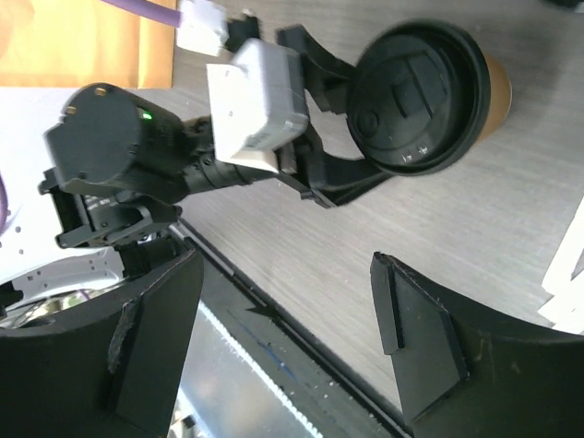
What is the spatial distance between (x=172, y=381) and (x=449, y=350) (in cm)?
8.5

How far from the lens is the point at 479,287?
299 millimetres

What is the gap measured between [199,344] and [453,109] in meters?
0.719

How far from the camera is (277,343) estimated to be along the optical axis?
54.5 centimetres

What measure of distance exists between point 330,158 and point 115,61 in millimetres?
447

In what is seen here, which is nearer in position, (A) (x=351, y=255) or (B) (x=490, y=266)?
(B) (x=490, y=266)

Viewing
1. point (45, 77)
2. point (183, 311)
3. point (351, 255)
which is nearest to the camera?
point (183, 311)

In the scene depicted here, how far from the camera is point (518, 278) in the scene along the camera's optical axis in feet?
0.901

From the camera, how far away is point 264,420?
62.9 cm

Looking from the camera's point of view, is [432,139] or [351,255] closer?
[432,139]

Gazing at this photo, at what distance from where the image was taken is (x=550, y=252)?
0.837ft

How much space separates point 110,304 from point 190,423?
3.080ft

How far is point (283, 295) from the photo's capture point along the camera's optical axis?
0.506 metres

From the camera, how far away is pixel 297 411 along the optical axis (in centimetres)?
54.3

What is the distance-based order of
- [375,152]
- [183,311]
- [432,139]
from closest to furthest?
[183,311]
[432,139]
[375,152]

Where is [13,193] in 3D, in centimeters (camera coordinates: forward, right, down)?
(76.1, -59.1, -5.5)

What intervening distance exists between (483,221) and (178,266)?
25.1cm

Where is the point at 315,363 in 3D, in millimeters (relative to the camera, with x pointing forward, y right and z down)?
(489, 33, 196)

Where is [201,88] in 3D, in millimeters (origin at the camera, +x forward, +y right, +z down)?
(536, -134, -194)

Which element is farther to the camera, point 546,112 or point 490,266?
point 490,266

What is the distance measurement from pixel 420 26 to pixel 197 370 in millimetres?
808

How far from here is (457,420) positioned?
0.078m

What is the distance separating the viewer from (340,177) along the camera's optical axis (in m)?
0.231
